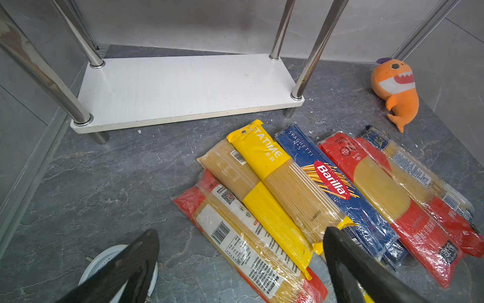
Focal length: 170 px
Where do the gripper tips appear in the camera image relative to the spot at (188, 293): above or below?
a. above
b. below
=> a.
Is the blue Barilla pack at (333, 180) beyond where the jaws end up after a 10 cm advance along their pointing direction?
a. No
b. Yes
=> b.
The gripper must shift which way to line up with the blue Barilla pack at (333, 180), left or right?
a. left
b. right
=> b.
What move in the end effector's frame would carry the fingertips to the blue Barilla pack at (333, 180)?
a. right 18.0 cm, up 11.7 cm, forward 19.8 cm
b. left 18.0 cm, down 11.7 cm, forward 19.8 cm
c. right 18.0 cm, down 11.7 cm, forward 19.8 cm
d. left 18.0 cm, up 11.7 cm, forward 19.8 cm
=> c.
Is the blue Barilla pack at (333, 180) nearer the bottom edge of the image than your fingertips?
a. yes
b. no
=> b.
